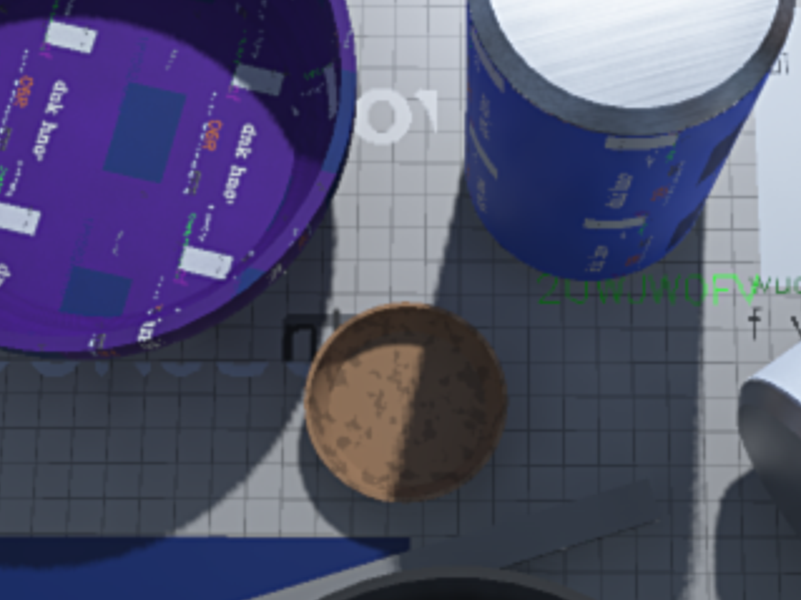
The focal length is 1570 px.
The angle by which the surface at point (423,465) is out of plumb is 90°.
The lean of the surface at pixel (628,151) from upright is 0°.
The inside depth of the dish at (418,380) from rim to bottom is 0.4 inches.
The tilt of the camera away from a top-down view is 14°.
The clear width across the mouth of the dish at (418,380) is 2.0 inches.
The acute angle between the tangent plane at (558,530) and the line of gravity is 89°.
